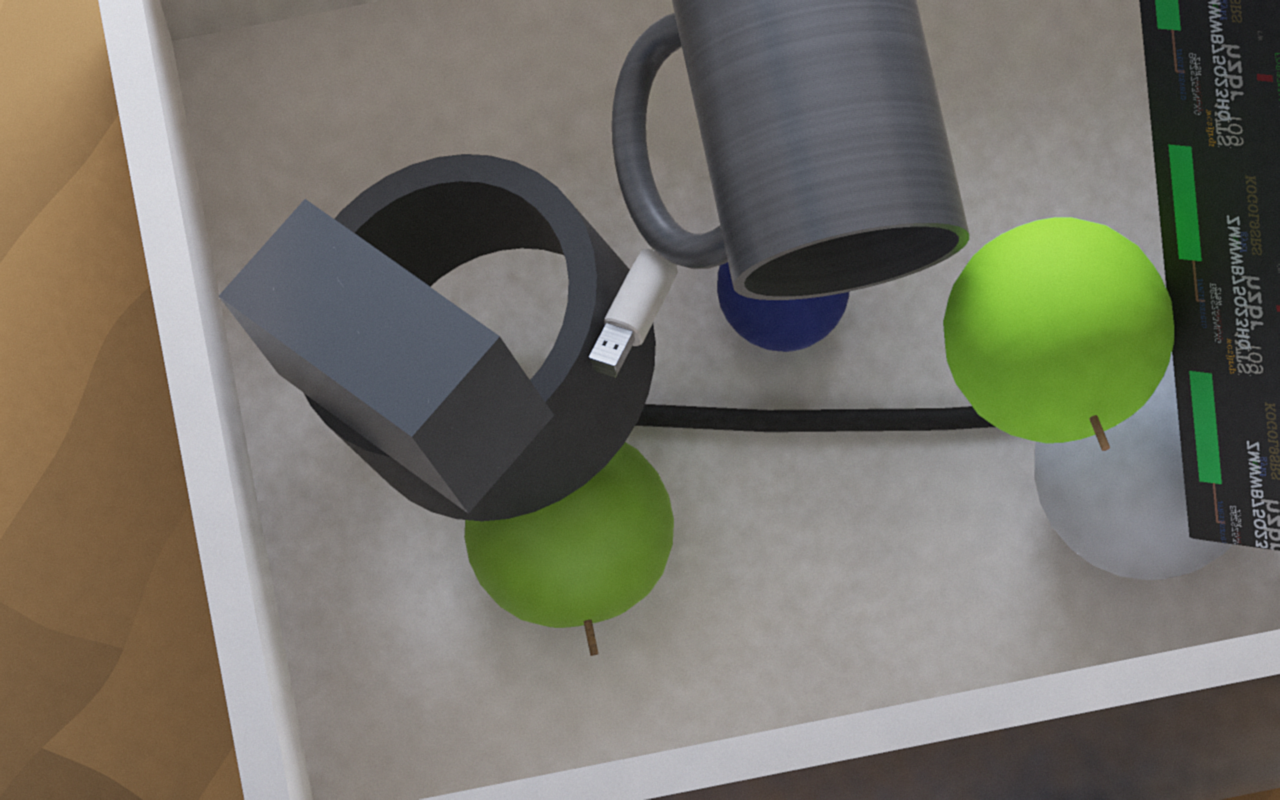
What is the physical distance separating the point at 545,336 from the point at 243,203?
0.327 ft

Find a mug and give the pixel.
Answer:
[799, 144]

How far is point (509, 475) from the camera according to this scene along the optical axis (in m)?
1.556

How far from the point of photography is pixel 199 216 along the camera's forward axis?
162.3cm

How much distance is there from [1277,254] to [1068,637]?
0.561ft

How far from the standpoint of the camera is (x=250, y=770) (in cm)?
145.1

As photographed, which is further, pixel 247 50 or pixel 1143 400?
pixel 247 50

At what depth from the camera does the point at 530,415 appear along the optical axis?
1524 mm

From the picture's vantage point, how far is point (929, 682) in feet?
5.331

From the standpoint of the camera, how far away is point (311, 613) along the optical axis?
1.633 metres

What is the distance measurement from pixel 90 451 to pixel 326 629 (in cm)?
9.0

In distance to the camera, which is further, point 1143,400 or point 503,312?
point 503,312

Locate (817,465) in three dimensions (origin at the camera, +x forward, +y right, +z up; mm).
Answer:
(1642, 52, -19)

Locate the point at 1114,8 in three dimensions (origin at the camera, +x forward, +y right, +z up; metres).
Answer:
(1.678, 0.143, 0.118)

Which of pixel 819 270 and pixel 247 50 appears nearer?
pixel 819 270

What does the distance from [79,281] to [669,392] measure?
18.0 cm

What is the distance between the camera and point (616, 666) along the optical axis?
1.627m

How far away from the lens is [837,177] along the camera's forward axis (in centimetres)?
148.0
